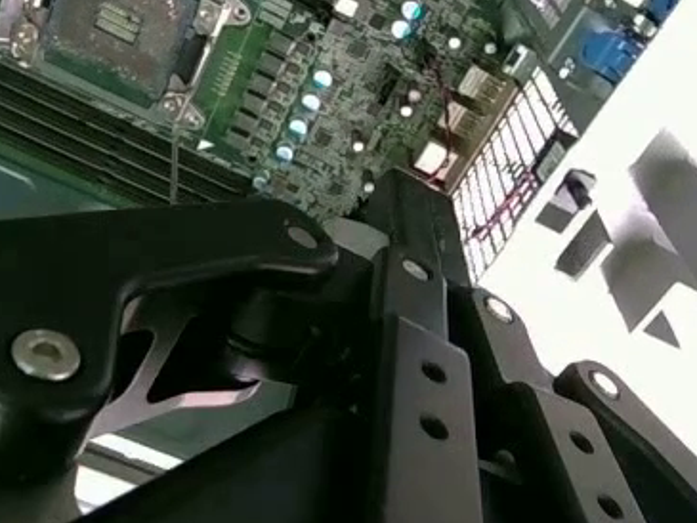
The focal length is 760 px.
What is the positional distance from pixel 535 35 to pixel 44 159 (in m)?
0.244

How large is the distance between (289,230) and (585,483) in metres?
0.056

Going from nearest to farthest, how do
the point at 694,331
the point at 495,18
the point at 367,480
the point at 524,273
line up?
the point at 367,480 → the point at 524,273 → the point at 495,18 → the point at 694,331

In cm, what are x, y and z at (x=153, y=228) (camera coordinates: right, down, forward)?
(-2.6, -0.4, 10.2)

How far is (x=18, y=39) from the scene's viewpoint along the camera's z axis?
0.339 m

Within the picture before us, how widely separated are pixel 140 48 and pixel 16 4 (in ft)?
0.179

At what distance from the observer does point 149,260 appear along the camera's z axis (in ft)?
0.313

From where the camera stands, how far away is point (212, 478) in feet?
0.246

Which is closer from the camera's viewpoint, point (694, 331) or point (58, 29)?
point (58, 29)

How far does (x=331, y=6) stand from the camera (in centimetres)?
32.6

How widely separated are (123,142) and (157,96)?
0.031 m

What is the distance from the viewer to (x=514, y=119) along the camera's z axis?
11.73 inches

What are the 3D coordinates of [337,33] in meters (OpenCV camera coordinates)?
(-0.005, -0.101, 0.336)

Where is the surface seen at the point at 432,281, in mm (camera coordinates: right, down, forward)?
(14, 3, 124)

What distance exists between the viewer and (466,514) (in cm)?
7.5

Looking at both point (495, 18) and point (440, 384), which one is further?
point (495, 18)

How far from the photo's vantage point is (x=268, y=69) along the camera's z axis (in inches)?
13.37

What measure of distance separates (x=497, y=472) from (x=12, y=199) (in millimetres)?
319

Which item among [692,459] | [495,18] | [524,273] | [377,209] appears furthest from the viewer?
[495,18]

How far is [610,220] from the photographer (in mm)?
395

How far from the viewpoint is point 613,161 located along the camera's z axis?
203 millimetres

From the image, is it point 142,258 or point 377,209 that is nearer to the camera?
point 142,258

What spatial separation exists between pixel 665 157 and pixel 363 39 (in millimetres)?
163
